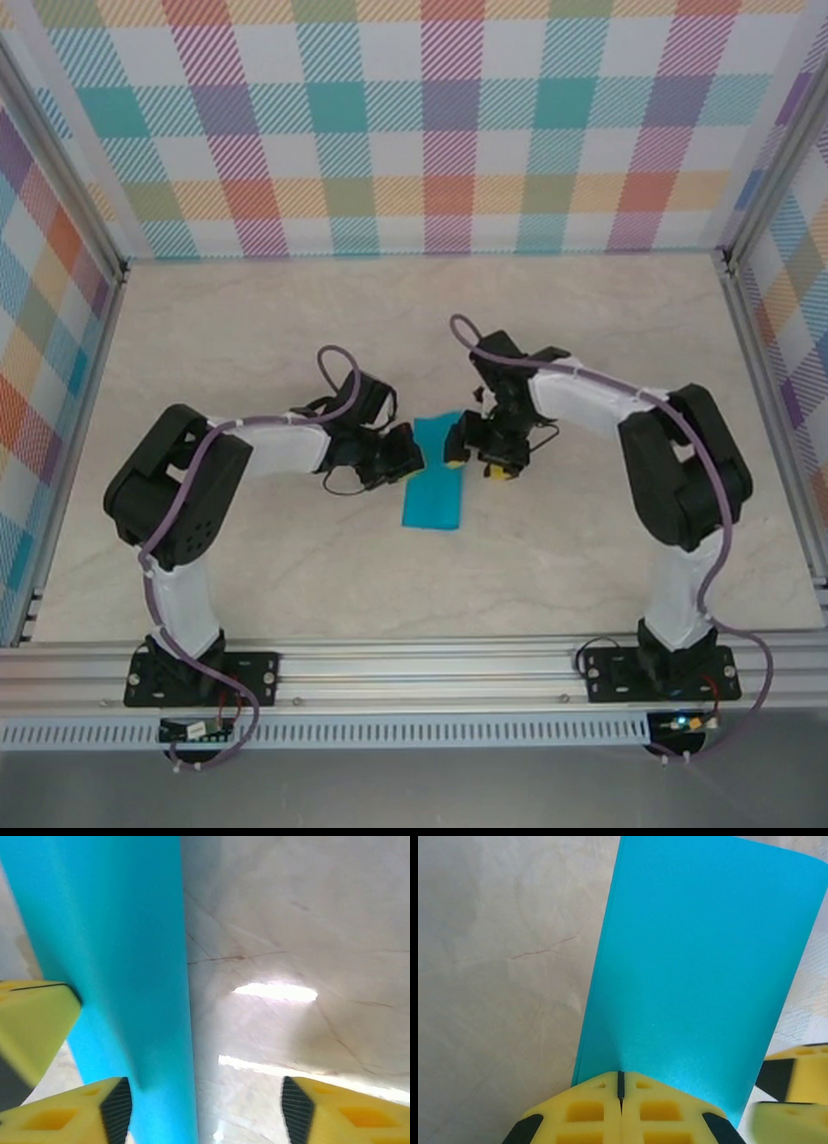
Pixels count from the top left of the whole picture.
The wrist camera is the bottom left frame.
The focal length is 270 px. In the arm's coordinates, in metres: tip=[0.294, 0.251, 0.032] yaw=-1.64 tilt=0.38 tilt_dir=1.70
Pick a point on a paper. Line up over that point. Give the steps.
Paper: at (108, 924)
Where the gripper would land: (225, 1048)
Gap right in the image ~ -0.041 m
Gap up in the image ~ 0.049 m
Image right, in the arm's axes = (cos(yaw), sin(yaw)) = (cos(-1.64), sin(-1.64)) = (-0.069, -0.998)
Image up, in the arm's axes = (-sin(yaw), cos(yaw)) = (0.998, -0.069)
Move = gap right * image right + gap up * image up = -0.041 * (-0.069, -0.998) + 0.049 * (0.998, -0.069) = (0.052, 0.038) m
New position = tip + move = (0.294, 0.251) + (0.052, 0.038) = (0.346, 0.289) m
Distance to move = sqrt(0.052**2 + 0.038**2) = 0.064 m
Lined up to begin with (within 0.02 m)? 0.064 >= 0.02, so no
